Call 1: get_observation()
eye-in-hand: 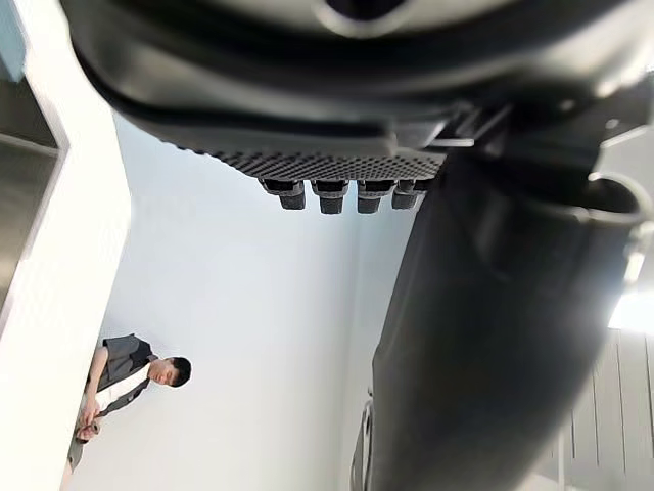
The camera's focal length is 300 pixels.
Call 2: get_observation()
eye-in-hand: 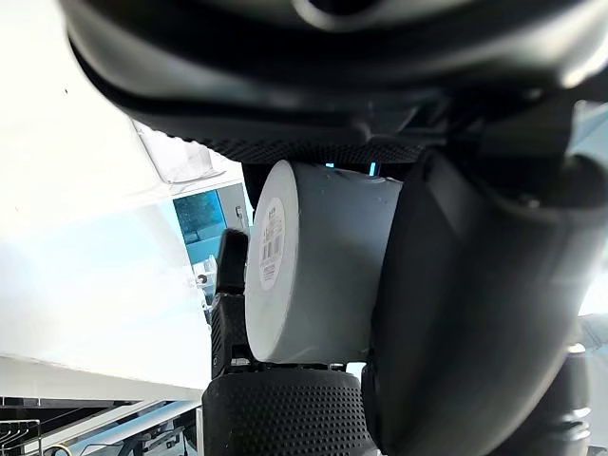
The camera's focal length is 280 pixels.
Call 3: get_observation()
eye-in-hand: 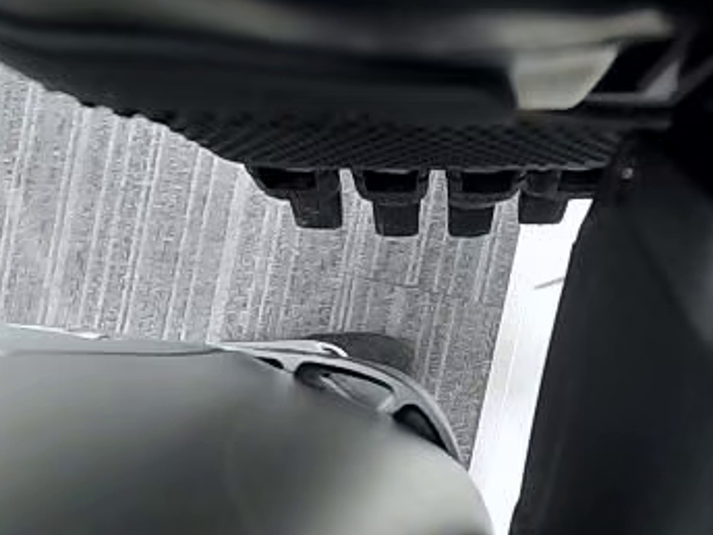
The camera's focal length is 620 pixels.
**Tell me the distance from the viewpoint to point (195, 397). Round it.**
3 inches

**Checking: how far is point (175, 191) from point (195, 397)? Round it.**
23 inches

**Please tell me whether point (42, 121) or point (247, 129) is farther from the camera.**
point (42, 121)

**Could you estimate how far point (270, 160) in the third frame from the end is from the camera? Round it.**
3 inches

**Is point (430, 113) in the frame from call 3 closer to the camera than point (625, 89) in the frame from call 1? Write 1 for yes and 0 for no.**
0

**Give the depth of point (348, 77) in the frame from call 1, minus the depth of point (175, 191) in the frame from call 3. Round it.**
-23 inches

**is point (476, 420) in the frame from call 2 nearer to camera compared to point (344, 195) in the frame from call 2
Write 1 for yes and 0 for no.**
1

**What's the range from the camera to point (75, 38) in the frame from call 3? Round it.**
2 inches

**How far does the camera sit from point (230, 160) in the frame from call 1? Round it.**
3 inches

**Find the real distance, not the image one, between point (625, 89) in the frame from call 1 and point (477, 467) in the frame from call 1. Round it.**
3 inches

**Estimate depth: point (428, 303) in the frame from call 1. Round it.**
2 inches

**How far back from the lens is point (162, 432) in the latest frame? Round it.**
3 inches

